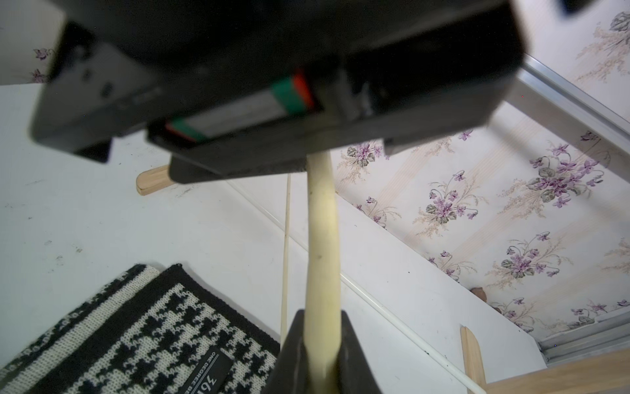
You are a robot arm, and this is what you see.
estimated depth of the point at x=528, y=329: 58.0 centimetres
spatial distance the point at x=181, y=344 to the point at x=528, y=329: 80.3 centimetres
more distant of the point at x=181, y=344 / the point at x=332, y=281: The point at x=181, y=344
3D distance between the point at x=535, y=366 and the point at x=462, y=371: 24.9 centimetres
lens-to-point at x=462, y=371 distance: 37.7 centimetres
